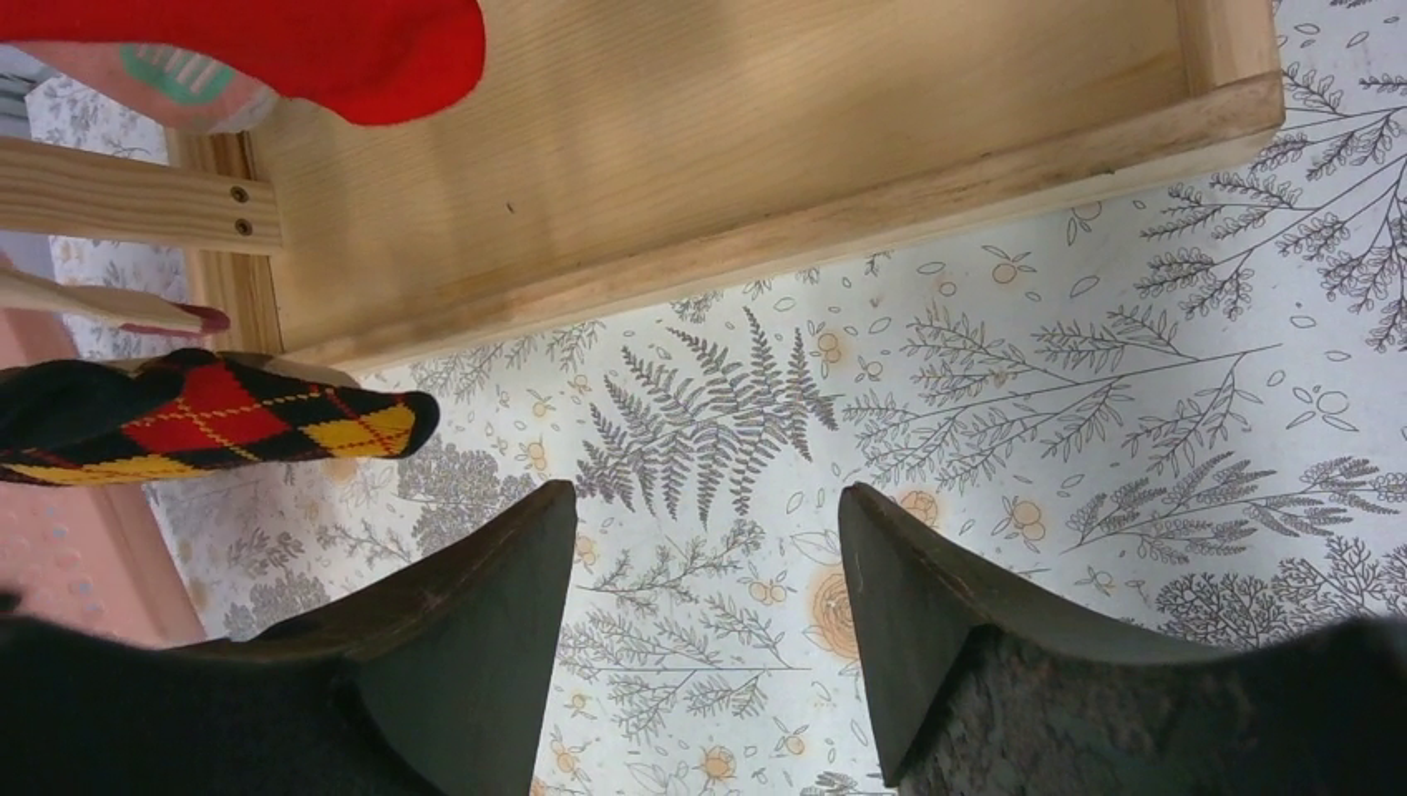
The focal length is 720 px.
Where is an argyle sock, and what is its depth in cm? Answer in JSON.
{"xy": [246, 415], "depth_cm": 22.7}
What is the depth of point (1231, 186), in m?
0.248
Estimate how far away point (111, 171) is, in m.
0.410
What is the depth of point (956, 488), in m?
0.302
